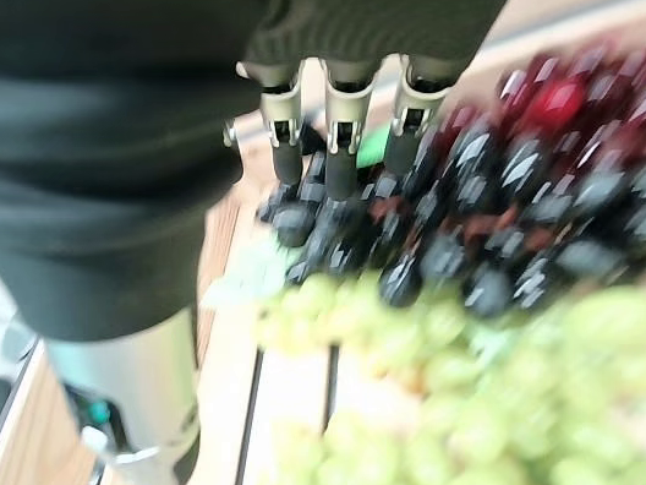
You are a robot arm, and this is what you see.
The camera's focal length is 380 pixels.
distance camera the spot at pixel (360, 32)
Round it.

~7 centimetres

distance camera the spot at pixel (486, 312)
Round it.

~19 centimetres

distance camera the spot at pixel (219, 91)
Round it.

~5 centimetres

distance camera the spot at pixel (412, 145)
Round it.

~15 centimetres

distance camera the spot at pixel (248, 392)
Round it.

~28 centimetres

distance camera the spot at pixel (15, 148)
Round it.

~4 centimetres

